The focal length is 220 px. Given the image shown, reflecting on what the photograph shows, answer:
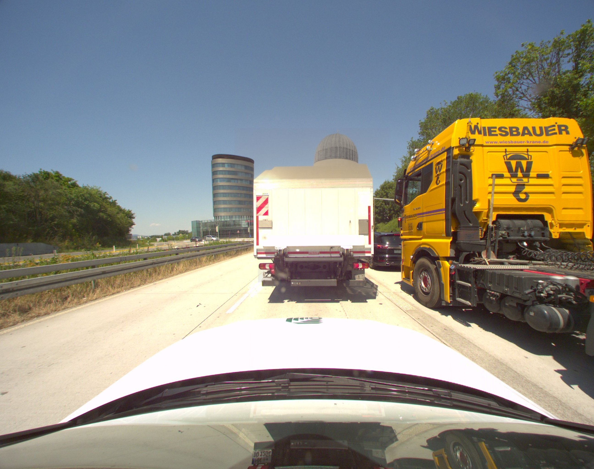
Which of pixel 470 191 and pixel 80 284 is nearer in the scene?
pixel 470 191

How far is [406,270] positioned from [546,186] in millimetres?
3045

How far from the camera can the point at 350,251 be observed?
4783 millimetres

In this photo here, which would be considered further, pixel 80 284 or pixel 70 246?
pixel 70 246

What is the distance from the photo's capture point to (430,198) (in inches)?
179

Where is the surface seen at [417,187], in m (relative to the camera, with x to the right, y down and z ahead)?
(2.71, -1.04, 5.18)

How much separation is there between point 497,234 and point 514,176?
1107 millimetres

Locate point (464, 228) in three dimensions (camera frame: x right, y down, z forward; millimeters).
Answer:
(2920, -89, 3968)

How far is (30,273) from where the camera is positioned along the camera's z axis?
4.79 meters

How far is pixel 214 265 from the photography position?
37.8 feet

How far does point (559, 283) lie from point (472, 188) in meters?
1.92

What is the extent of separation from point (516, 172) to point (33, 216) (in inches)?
1541

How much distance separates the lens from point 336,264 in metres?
6.74

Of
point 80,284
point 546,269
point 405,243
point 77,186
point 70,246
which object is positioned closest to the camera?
point 546,269

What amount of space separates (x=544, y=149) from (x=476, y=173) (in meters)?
1.35

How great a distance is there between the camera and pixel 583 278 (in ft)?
8.79

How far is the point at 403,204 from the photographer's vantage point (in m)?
5.86

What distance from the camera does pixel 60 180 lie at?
28.5 metres

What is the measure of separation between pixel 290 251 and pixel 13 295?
17.8 ft

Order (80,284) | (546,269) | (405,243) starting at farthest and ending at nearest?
1. (80,284)
2. (405,243)
3. (546,269)

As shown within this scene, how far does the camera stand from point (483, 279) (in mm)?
3386

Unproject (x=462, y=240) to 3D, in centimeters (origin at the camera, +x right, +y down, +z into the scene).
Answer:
(290, 13, 399)

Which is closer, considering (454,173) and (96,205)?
(454,173)
